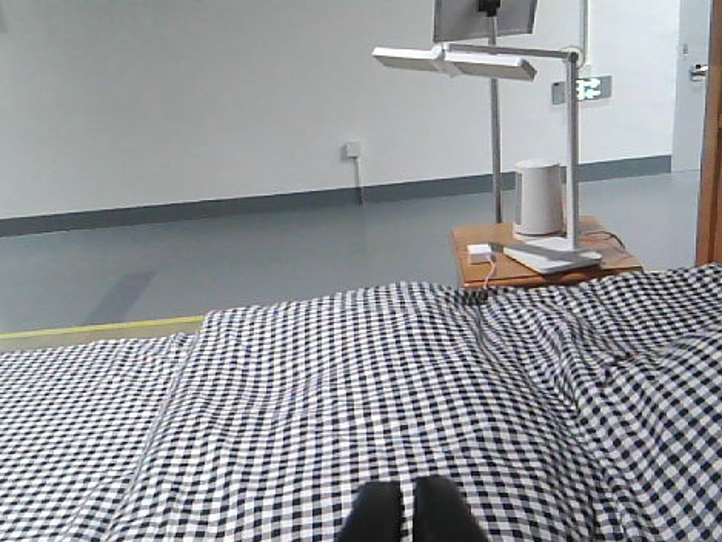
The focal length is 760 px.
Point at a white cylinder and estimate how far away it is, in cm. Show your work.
Pixel: (539, 216)
Endpoints: (539, 159), (539, 234)
Span in the image = 234 - 159 = 75 px
True span ≈ 18.4 cm
Distance from the camera = focal length * true span / span in the image = 760 * 18.4 / 75 = 186.5 cm
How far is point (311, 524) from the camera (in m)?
0.769
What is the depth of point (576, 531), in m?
0.759
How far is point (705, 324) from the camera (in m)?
1.248
